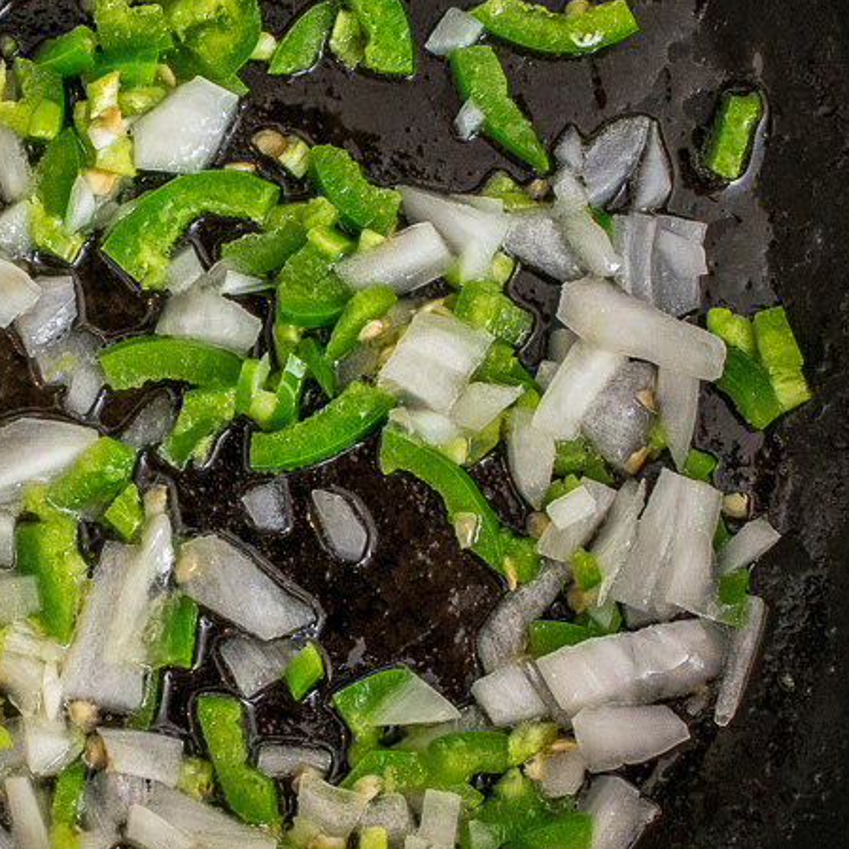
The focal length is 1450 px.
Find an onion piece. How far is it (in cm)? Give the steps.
Location: (638, 329)
Endpoints: (560, 295), (721, 365)
Size in pixels = √((721 - 560)² + (365 - 295)²) = 176 px
Real size ≈ 2.2 cm
Depth = focal length × real size / size in pixels = 1450 × 2.2 / 176 = 18.1 cm
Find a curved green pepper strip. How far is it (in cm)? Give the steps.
Location: (554, 25)
Endpoints: (471, 16), (636, 29)
Size in pixels = √((636 - 471)² + (29 - 16)²) = 166 px
Real size ≈ 2.1 cm
Depth = focal length × real size / size in pixels = 1450 × 2.1 / 166 = 18.3 cm
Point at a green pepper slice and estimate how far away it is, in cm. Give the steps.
Location: (178, 212)
Endpoints: (108, 256), (261, 178)
Size in pixels = √((261 - 108)² + (256 - 178)²) = 172 px
Real size ≈ 2.1 cm
Depth = focal length × real size / size in pixels = 1450 × 2.1 / 172 = 17.7 cm
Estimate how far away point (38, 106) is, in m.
0.181
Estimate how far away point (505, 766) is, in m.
0.188
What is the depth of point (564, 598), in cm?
19.2
